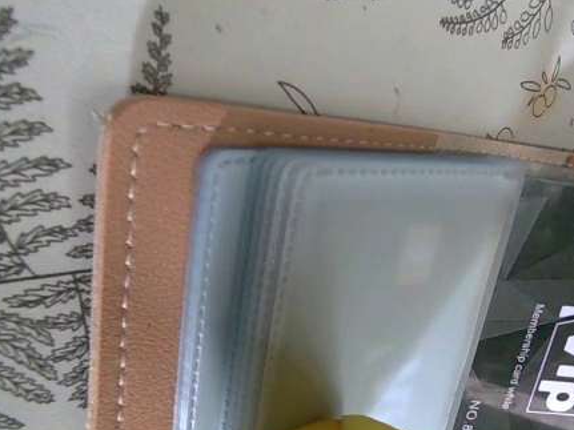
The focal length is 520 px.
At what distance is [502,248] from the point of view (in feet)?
0.340

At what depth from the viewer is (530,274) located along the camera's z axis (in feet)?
0.356

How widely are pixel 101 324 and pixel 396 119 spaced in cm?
5.9

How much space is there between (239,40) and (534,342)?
0.303 ft

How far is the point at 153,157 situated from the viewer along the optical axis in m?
0.064

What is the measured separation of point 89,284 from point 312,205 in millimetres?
32

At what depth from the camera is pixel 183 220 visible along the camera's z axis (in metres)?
0.068

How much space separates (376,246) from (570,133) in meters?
0.076

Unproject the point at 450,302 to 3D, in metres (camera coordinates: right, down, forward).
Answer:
(0.032, 0.017, 0.098)

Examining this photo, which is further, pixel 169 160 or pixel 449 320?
pixel 449 320

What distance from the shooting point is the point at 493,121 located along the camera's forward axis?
10.7 centimetres

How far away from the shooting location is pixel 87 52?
6.3cm

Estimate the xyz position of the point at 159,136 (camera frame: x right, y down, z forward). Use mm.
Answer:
(-15, -9, 64)

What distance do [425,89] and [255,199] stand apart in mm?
44

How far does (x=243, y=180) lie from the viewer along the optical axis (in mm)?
68

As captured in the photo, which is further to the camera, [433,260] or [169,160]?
[433,260]

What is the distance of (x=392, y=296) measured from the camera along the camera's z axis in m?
0.087

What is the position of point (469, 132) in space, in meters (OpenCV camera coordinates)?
(0.037, -0.017, 0.104)

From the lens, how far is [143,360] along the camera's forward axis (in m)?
0.072

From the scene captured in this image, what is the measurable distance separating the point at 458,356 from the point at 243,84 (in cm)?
7.2

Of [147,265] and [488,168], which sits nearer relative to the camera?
[147,265]
